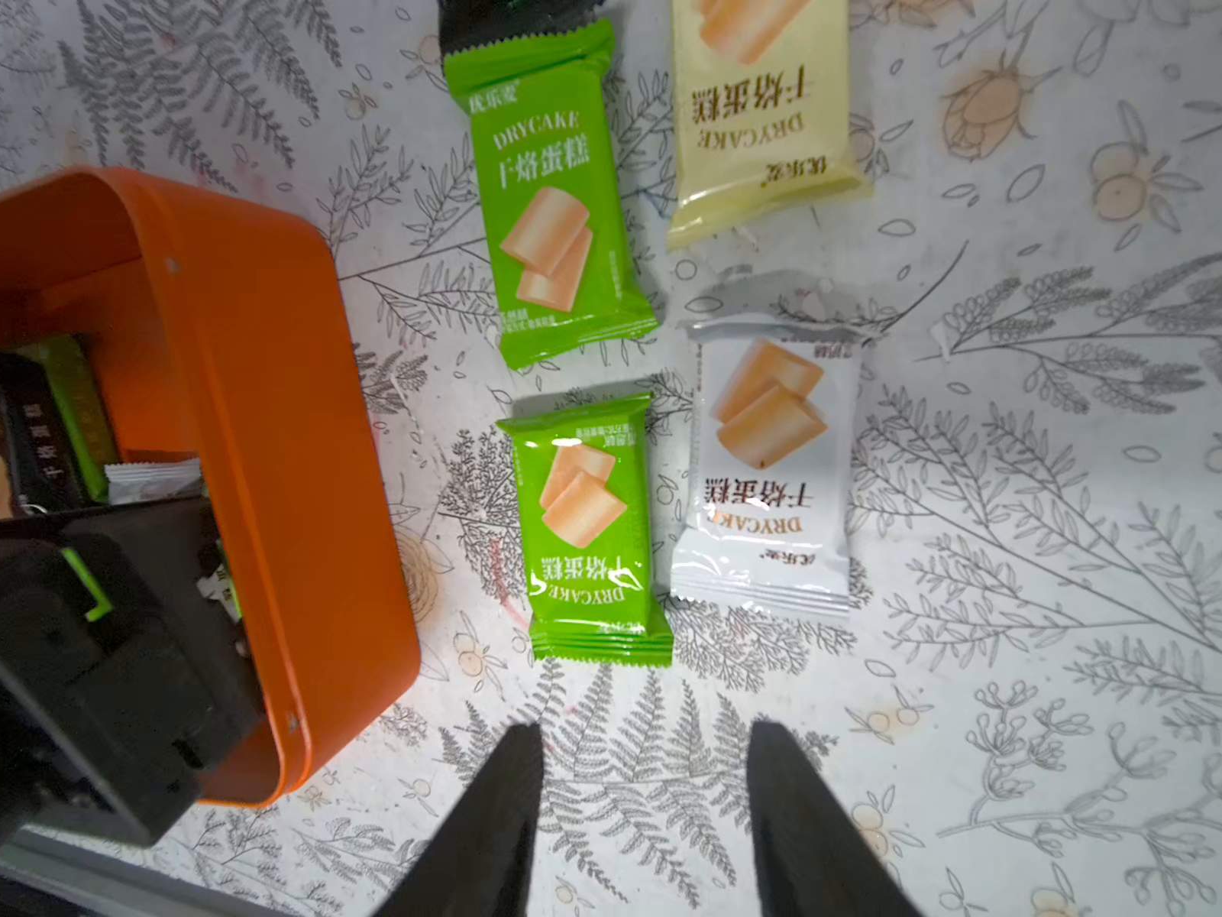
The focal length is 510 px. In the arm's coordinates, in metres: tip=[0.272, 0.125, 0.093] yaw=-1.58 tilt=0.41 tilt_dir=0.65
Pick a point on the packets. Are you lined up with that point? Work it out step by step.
Packets: at (593, 523)
Spot straight below the gripper: (705, 596)
Error right in the picture ≈ -0.034 m
Error up in the picture ≈ 0.023 m
Picture right, in the arm's axes = (cos(yaw), sin(yaw)) = (cos(-1.58), sin(-1.58)) = (-0.009, -1.000)
Picture up, in the arm's axes = (-sin(yaw), cos(yaw)) = (1.000, -0.009)
Move = error right × picture right + error up × picture up = -0.034 × (-0.009, -1.000) + 0.023 × (1.000, -0.009) = (0.023, 0.034) m
Target = tip + move = (0.272, 0.125) + (0.023, 0.034) = (0.295, 0.159) m
Length of the move = √(0.023² + 0.034²) = 0.041 m
Lined up (within 0.02 m)? 0.041 ≥ 0.02, so no
